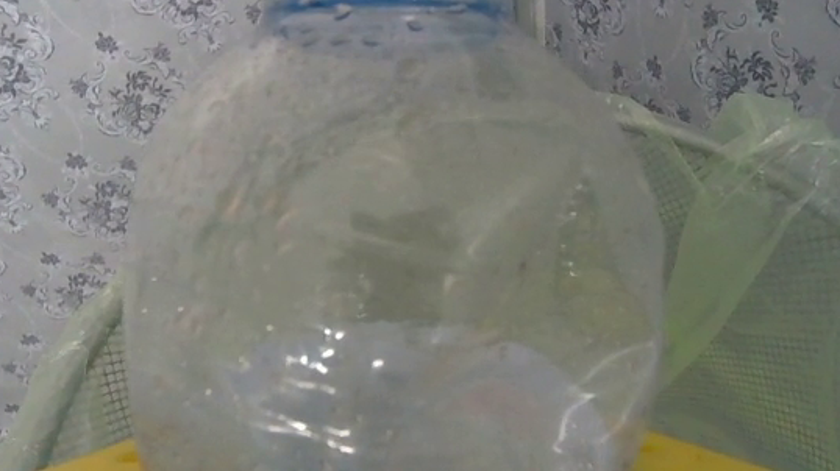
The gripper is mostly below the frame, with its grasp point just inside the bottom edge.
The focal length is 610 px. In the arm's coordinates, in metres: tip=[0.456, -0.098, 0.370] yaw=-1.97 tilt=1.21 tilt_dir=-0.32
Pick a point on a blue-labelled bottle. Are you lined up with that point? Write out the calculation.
Blue-labelled bottle: pixel (394, 303)
Spot straight below the gripper: (386, 449)
Error right in the picture ≈ 0.010 m
Error up in the picture ≈ -0.003 m
Picture right, in the arm's axes = (cos(yaw), sin(yaw)) = (cos(-1.97), sin(-1.97)) = (-0.389, -0.921)
Picture up, in the arm's axes = (-sin(yaw), cos(yaw)) = (0.921, -0.389)
Move = error right × picture right + error up × picture up = 0.010 × (-0.389, -0.921) + (-0.003) × (0.921, -0.389) = (-0.007, -0.008) m
Goal = tip + move = (0.456, -0.098) + (-0.007, -0.008) = (0.449, -0.106) m
Distance to move = √((-0.007)² + (-0.008)²) = 0.011 m
Lined up (within 0.02 m)? 0.011 < 0.02, so yes
